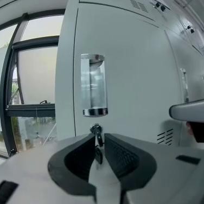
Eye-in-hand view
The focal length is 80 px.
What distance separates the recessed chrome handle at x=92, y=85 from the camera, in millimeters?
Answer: Roughly 134 millimeters
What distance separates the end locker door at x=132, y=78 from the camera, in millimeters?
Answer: Roughly 150 millimeters
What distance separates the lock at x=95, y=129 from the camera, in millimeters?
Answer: Roughly 123 millimeters
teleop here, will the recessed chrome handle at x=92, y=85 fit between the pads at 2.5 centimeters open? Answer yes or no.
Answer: No
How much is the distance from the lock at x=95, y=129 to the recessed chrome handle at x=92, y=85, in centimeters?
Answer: Roughly 7 centimeters
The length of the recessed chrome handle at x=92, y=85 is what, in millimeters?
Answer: Roughly 106 millimeters
